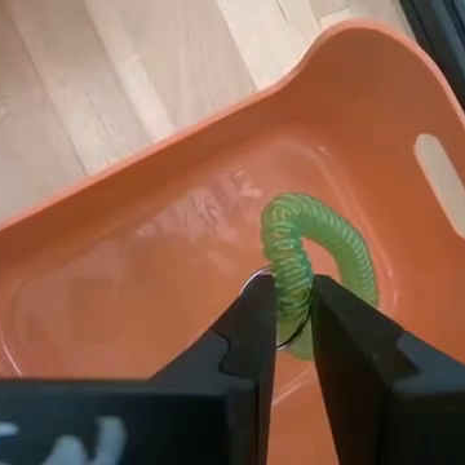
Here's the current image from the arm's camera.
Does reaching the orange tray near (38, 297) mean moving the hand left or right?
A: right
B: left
B
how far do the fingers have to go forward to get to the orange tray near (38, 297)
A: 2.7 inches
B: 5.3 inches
A
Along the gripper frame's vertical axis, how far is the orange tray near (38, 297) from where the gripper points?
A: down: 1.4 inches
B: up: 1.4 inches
A
